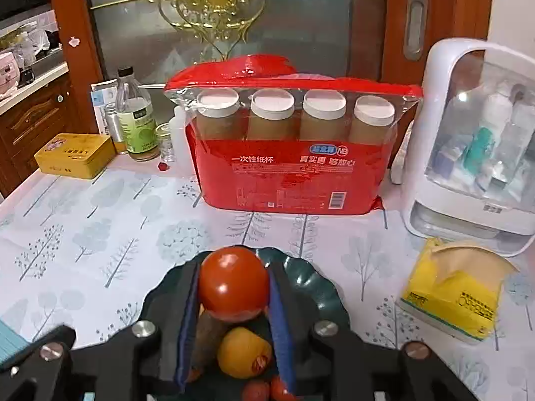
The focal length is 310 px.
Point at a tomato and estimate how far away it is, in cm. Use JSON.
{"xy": [232, 280], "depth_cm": 10.5}
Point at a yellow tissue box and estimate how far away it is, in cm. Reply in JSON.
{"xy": [74, 156], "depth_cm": 58.0}
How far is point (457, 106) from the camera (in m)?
0.325
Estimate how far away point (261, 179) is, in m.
0.427
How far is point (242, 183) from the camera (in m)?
0.438
